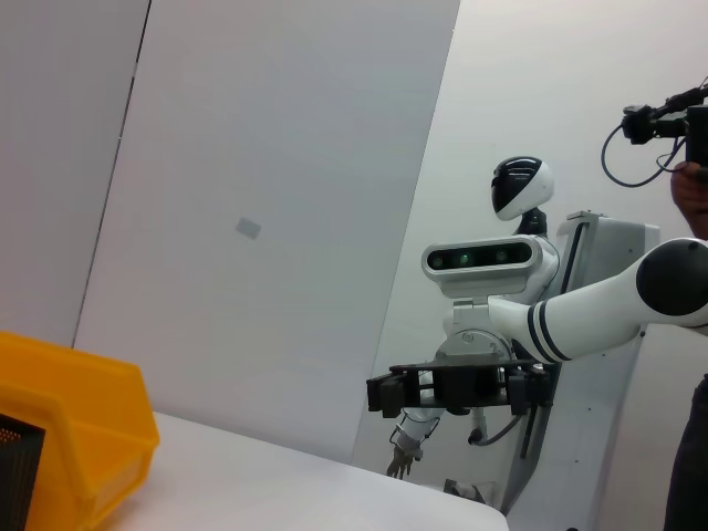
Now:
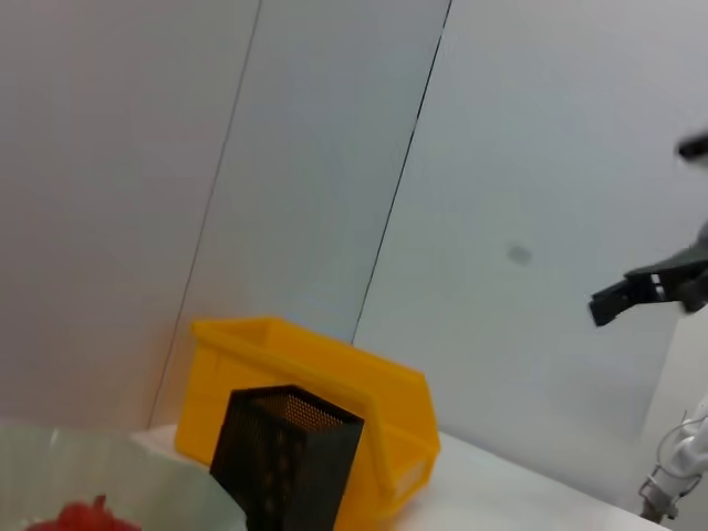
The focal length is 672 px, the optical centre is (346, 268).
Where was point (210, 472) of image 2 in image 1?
out of view
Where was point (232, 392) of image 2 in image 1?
out of view
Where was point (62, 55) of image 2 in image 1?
out of view
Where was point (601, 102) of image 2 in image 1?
[315, 75]
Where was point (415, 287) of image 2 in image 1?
[143, 268]
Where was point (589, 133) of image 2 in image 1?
[306, 106]
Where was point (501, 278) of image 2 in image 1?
[232, 254]
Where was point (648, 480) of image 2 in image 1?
[397, 428]
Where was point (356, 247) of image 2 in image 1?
[68, 229]
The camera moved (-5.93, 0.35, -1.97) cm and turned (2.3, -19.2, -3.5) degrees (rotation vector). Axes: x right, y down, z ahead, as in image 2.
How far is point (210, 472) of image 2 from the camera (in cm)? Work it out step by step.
In image 1: out of view, so can't triangulate
Depth by eye ≈ 47.2 cm
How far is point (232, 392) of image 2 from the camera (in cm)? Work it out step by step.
In image 1: out of view, so can't triangulate
Depth by eye ≈ 46.8 cm
